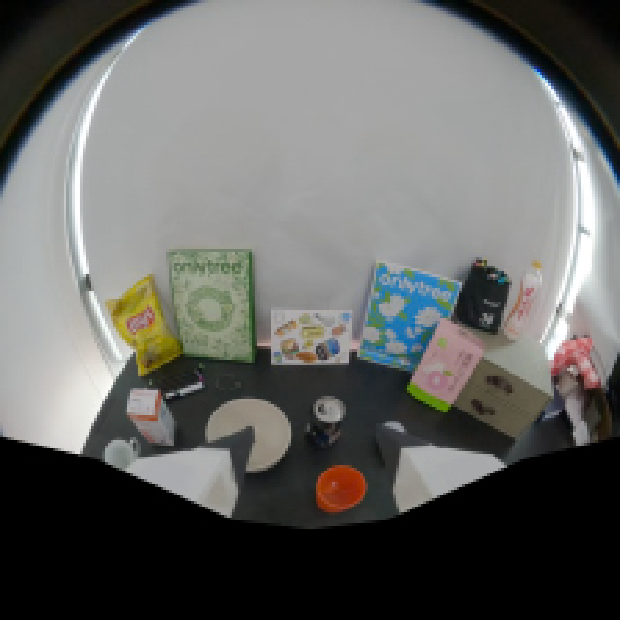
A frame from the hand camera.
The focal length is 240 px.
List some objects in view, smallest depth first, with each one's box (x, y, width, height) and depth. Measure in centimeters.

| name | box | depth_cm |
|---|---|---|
| white orange box | [127, 388, 50, 58] | 31.2 |
| orange bowl | [316, 465, 52, 47] | 33.6 |
| black soda can | [307, 396, 39, 52] | 37.1 |
| beige round plate | [205, 399, 86, 74] | 42.2 |
| black bag | [454, 263, 55, 72] | 47.0 |
| pink green box | [407, 318, 77, 94] | 47.4 |
| yellow chip bag | [105, 274, 78, 102] | 49.1 |
| green onlytree box | [169, 249, 88, 114] | 52.8 |
| blue floral box | [357, 260, 105, 111] | 54.2 |

